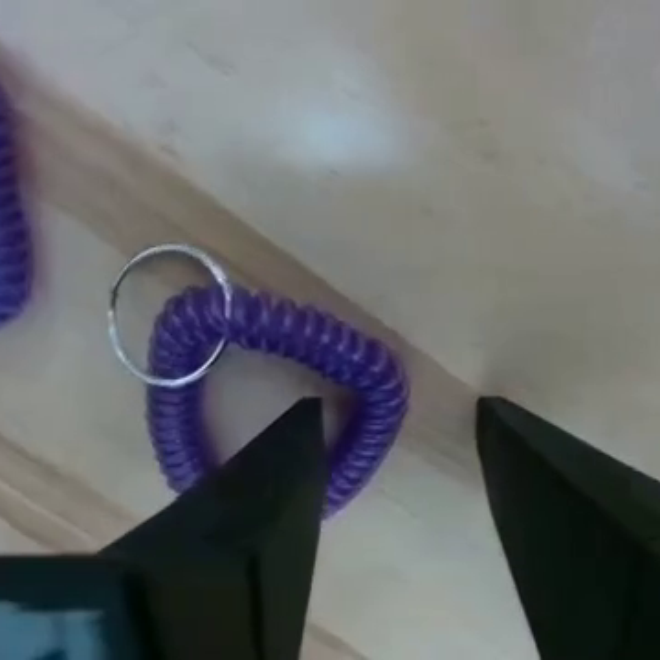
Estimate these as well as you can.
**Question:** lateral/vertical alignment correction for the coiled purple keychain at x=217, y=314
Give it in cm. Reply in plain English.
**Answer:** The end effector points straight at the coiled purple keychain at x=217, y=314 after shifting 3.4 centimeters to the left and 2.3 centimeters up.

